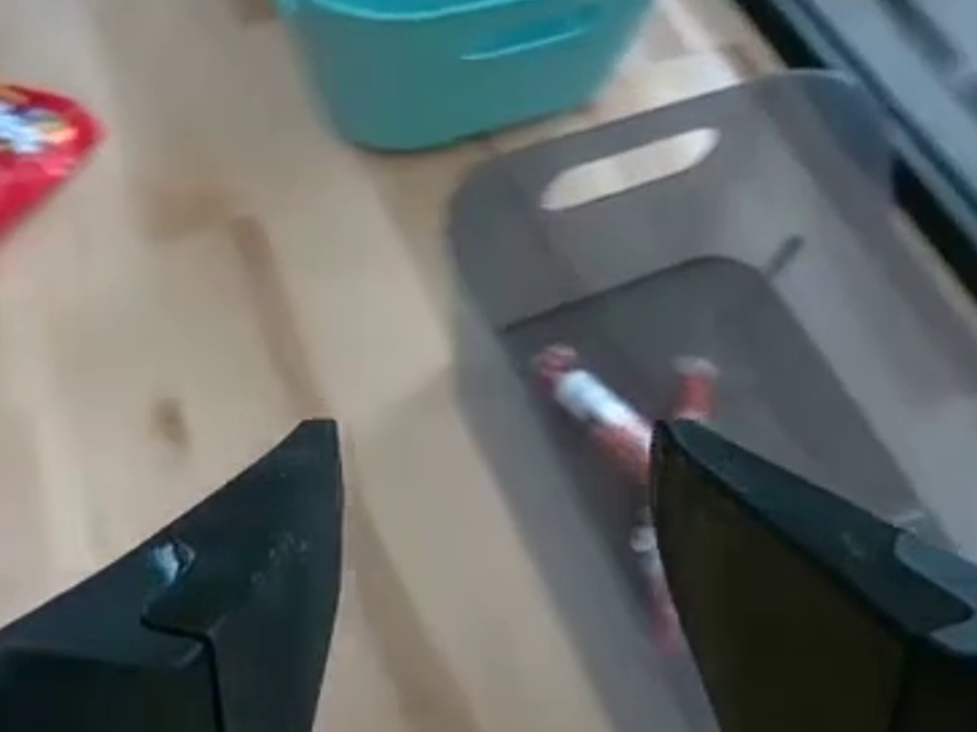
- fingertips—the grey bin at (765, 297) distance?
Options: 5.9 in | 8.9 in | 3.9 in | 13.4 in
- 8.9 in
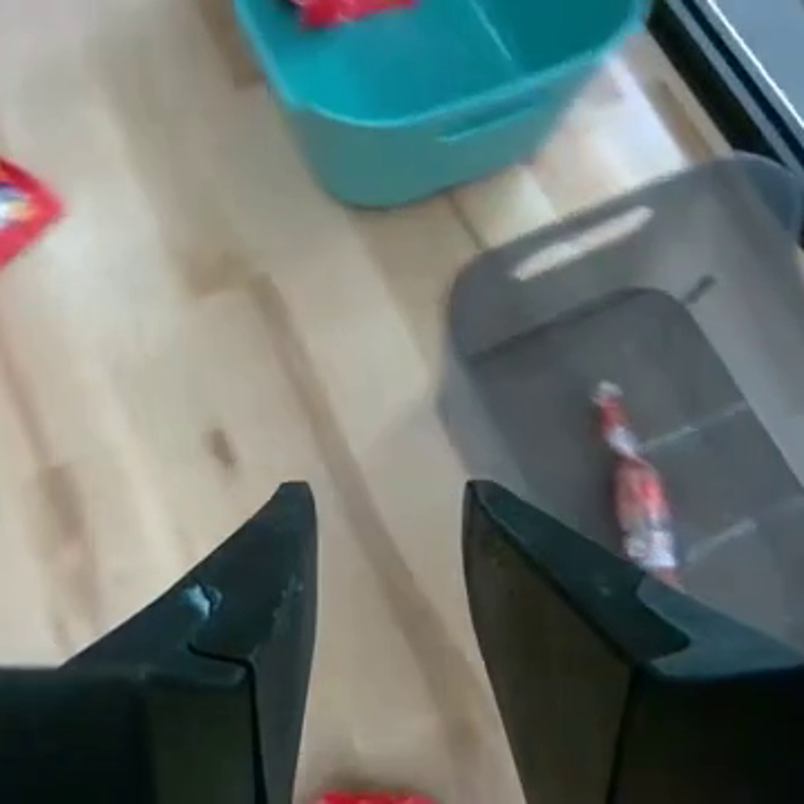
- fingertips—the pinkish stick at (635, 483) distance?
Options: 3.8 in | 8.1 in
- 8.1 in
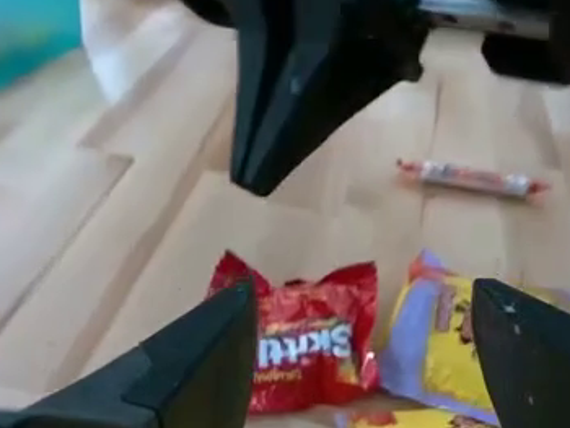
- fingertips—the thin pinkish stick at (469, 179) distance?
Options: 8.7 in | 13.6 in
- 8.7 in
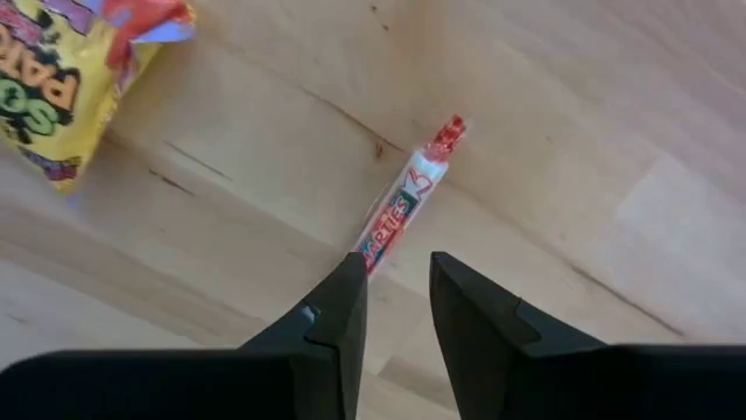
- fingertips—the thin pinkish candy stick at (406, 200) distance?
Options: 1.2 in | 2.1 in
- 1.2 in
